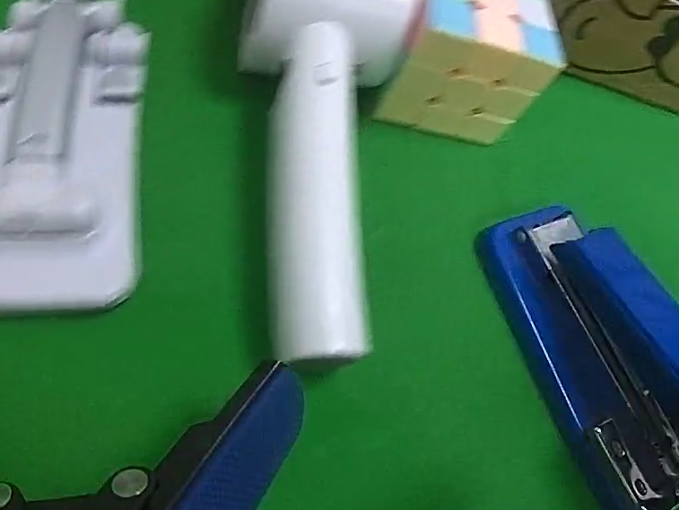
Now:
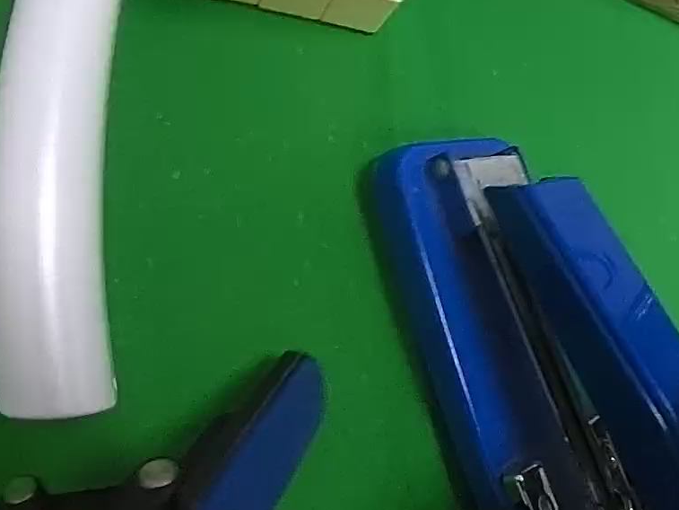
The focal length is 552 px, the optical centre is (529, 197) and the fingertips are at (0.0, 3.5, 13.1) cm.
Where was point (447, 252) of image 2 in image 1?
[532, 288]
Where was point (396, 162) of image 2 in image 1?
[493, 231]
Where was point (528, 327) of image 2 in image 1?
[594, 335]
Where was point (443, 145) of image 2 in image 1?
[523, 218]
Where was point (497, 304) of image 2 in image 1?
[571, 321]
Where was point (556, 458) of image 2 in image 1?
[623, 417]
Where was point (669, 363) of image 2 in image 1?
out of view
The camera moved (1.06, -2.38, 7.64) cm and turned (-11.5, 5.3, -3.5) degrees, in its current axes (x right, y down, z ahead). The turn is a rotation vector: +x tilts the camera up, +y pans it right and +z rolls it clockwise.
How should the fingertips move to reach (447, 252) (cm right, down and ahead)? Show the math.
Same point in image 1: (532, 288)
Lens distortion: small
Corrected for the turn = (532, 288) rotated by (11.5, -5.3, 3.5) degrees = (479, 175)
Shift in y = 175 - 252 = -77 px
Pixels from centre = 175 - 197 = -22 px
Depth = (focal length * move down - pixels from centre * move ahead) / shift = (552 * (-2.38) - (-22) * 7.64) / (-77) = (-1313.76 - (-168.08)) / (-77) = -1145.68 / (-77) = 14.9 cm
Right of the camera = (x - centre x) * depth / focal length = (447 - 529) * 14.9 / 552 = -2.2 cm
Down from the camera = (y - centre y) * depth / focal length = (252 - 197) * 14.9 / 552 = 1.5 cm
From the fingertips = (right, down, depth) - fingertips = (-2.2, 1.5, 14.9) - (0.0, 3.5, 13.1) = (-2.2, -2.0, 1.8) cm
Between the fingers? no
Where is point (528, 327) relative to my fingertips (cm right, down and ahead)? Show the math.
Same point in image 1: (594, 335)
Lens distortion: small
Corrected for the turn = (594, 335) rotated by (11.5, -5.3, 3.5) degrees = (536, 223)
Shift in y = 223 - 327 = -104 px
Pixels from centre = 223 - 197 = 26 px
Depth = (focal length * move down - pixels from centre * move ahead) / shift = (552 * (-2.38) - 26 * 7.64) / (-104) = (-1313.76 - 198.64) / (-104) = -1512.4 / (-104) = 14.5 cm
Right of the camera = (x - centre x) * depth / focal length = (528 - 529) * 14.5 / 552 = 0.0 cm
Down from the camera = (y - centre y) * depth / focal length = (327 - 197) * 14.5 / 552 = 3.4 cm
From the fingertips = (right, down, depth) - fingertips = (0.0, 3.4, 14.5) - (0.0, 3.5, 13.1) = (0.0, -0.1, 1.4) cm
Between the fingers? maybe
